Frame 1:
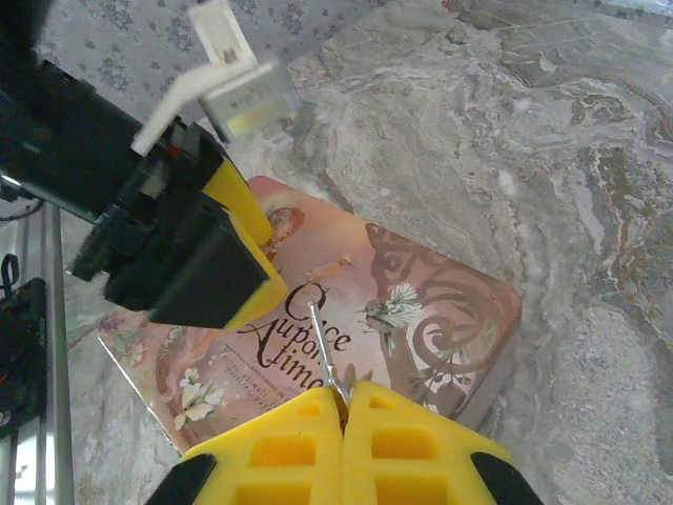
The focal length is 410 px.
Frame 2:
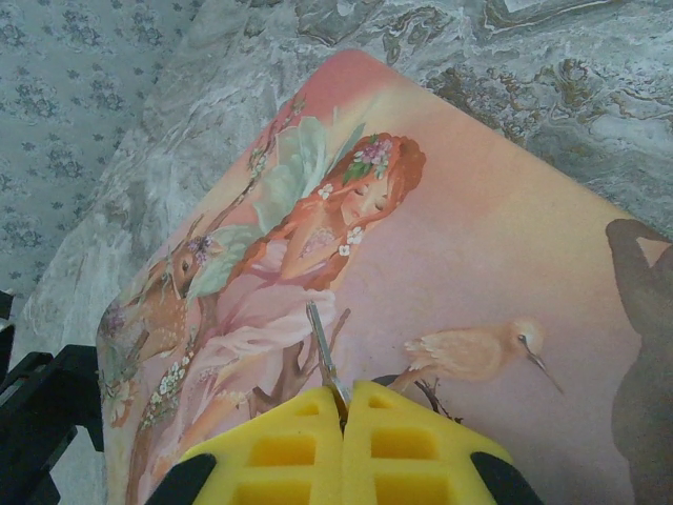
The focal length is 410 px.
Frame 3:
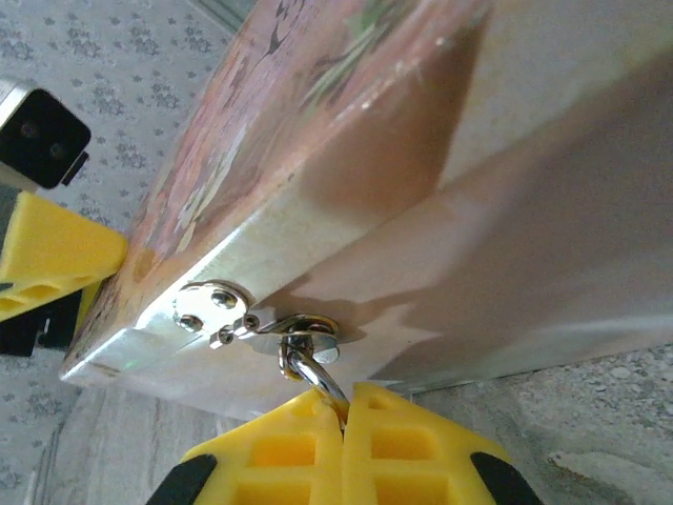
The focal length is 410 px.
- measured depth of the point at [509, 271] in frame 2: 0.10 m
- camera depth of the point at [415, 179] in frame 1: 0.41 m
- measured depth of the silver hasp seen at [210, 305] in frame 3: 0.08 m
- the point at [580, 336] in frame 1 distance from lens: 0.27 m
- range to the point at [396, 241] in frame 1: 0.26 m
